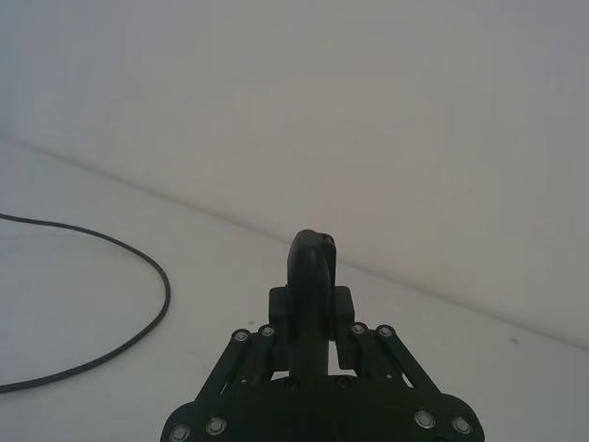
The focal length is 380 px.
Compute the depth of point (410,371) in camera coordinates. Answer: 12 centimeters or so.
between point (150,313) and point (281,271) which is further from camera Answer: Looks like point (281,271).
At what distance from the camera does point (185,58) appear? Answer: 46 centimeters, roughly.
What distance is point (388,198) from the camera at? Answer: 43 centimeters, roughly.
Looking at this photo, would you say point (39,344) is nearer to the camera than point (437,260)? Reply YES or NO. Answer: YES.
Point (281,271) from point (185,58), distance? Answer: That's roughly 28 centimeters.
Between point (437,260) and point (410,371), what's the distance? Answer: Looks like 34 centimeters.
